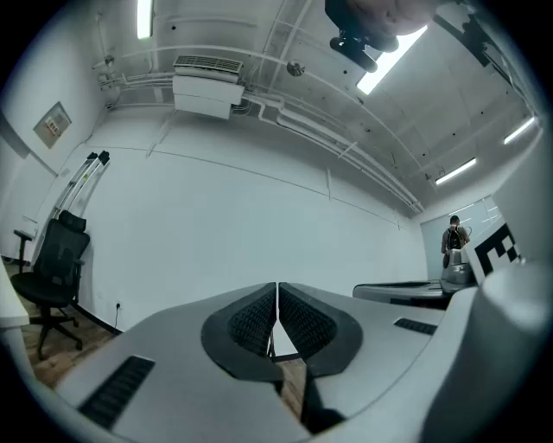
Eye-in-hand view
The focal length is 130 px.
Q: Give the depth of the spot at pixel (319, 260) relative to the camera. I need it in feet. No need to be exact. Digits only.
A: 5
Q: please estimate depth for the spot at pixel (204, 144)
I need it in feet. No need to be exact. Digits only.
A: 5
Q: Measure the spot at pixel (204, 144) to the spot at pixel (378, 134), straight line. I need it in feet. No need to be exact. Digits only.
A: 11
Q: The spot at pixel (203, 230) vs the spot at pixel (282, 242): is the first one nearer the camera?
A: Yes
Q: I'd like the distance from the camera to the spot at pixel (223, 245). I need it in feet. No need to be exact. Digits only.
A: 4
